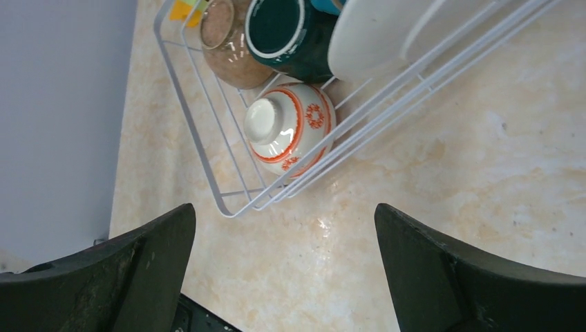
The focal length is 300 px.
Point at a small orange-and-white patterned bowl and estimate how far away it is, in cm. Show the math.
Pixel: (289, 120)
Edges: (253, 152), (321, 90)
Span in pixels = sqrt((321 - 253)**2 + (152 - 90)**2) = 92 px
True span ~ 10.1 cm
Distance from the camera = focal length * true span / span in pixels = 300 * 10.1 / 92 = 32.9 cm
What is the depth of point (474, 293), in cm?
7.0
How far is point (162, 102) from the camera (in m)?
0.588
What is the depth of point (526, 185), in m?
0.245
